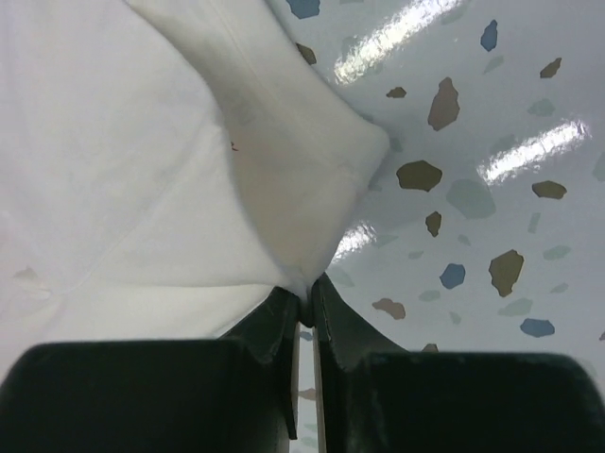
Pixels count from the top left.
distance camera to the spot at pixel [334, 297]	109 millimeters
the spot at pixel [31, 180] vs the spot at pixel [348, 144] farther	The spot at pixel [31, 180]
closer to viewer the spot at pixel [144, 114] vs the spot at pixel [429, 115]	The spot at pixel [429, 115]
